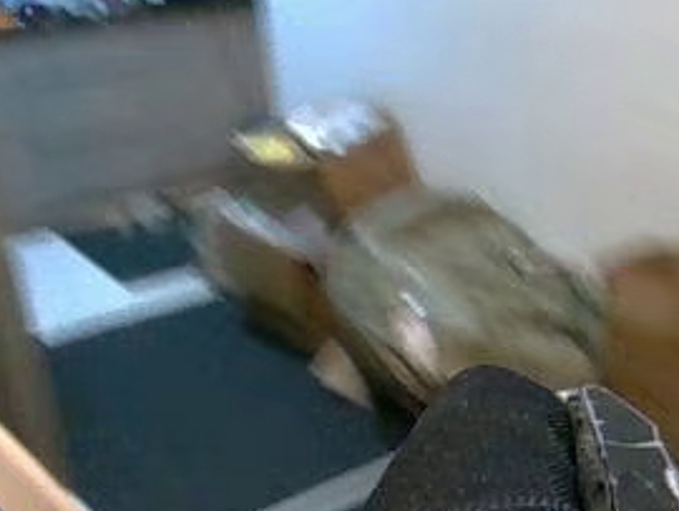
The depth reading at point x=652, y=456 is 83 millimeters.
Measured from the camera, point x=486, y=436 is 88 millimeters away.
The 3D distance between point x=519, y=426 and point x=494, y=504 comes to 16 millimeters.
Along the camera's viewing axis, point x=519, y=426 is 90 millimeters out.
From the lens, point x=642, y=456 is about 83 millimeters away.
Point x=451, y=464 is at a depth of 82 millimeters.
